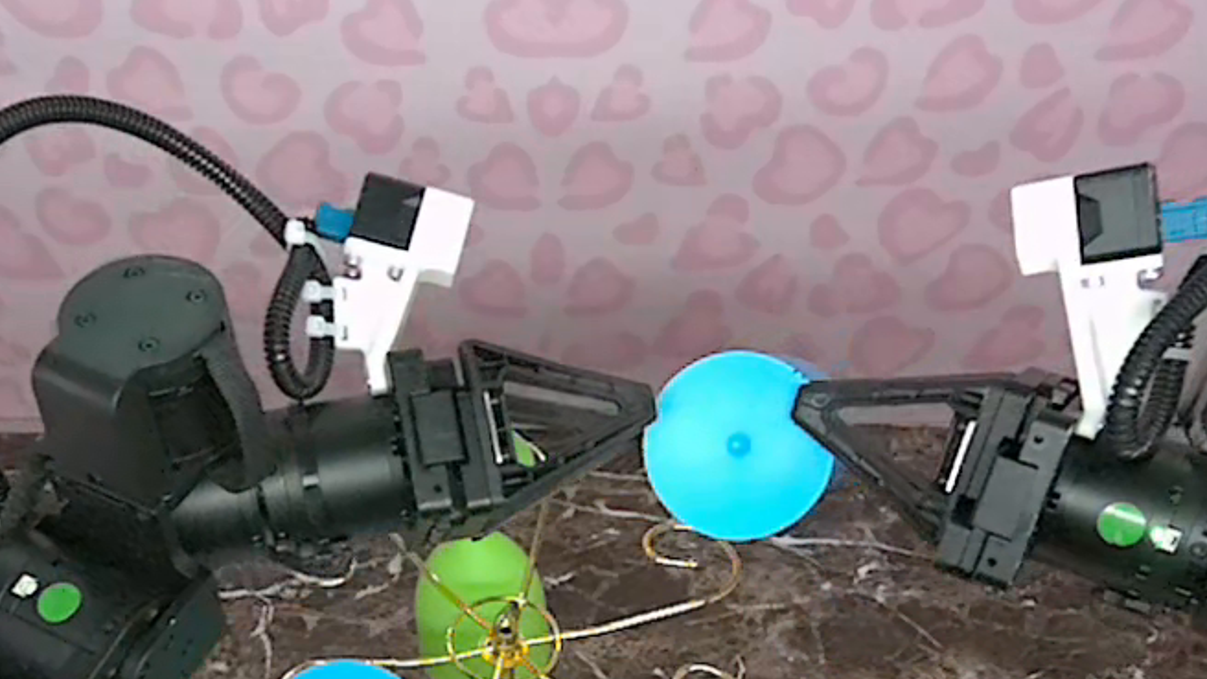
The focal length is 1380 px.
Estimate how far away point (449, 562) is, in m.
0.780
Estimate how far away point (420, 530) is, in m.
0.519
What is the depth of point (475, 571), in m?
0.779
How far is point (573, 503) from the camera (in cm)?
117.1
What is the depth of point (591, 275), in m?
1.138
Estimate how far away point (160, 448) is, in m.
0.474
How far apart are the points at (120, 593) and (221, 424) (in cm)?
7.0
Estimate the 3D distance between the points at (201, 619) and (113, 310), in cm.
11.4
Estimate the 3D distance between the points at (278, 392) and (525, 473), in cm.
10.0
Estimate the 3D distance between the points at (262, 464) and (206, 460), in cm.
3.2
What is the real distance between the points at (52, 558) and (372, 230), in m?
0.178
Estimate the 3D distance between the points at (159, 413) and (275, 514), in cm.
7.2
